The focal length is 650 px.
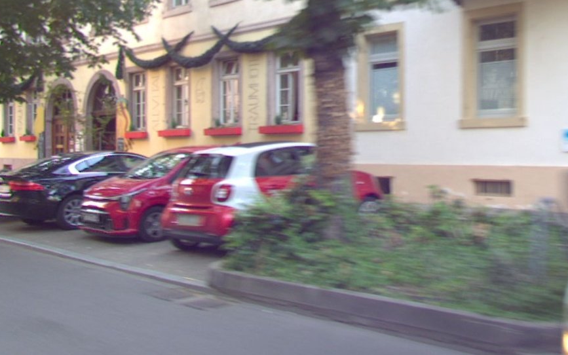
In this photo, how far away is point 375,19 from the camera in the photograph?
6.48 m

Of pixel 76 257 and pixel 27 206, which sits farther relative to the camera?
pixel 27 206

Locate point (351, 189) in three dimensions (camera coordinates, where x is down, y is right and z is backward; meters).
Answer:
(0.14, 0.76, -7.26)

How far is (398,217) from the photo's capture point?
29.7 feet

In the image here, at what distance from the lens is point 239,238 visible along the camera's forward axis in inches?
290

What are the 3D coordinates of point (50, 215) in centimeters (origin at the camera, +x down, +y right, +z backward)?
(64, -406, -1231)

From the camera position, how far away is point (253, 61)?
1737 centimetres

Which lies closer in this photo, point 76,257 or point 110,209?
point 76,257

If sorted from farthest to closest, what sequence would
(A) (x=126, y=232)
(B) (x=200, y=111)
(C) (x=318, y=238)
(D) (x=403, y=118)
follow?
1. (B) (x=200, y=111)
2. (D) (x=403, y=118)
3. (A) (x=126, y=232)
4. (C) (x=318, y=238)

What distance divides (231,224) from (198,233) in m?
0.56

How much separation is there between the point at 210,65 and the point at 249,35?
71.6 inches

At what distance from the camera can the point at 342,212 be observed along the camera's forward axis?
7.22m

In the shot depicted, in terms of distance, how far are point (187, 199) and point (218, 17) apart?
10.3 metres

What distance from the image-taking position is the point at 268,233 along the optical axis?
24.7ft

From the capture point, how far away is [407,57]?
1360 cm

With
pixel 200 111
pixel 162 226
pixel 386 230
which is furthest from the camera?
pixel 200 111

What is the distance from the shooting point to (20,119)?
28744 millimetres

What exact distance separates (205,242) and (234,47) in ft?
31.3

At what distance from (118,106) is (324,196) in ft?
54.5

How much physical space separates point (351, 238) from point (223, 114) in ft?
39.8

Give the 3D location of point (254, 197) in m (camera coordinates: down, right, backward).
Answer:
(0.21, -0.31, -7.38)

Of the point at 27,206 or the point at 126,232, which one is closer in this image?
the point at 126,232

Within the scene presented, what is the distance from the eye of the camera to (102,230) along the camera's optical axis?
1103 cm
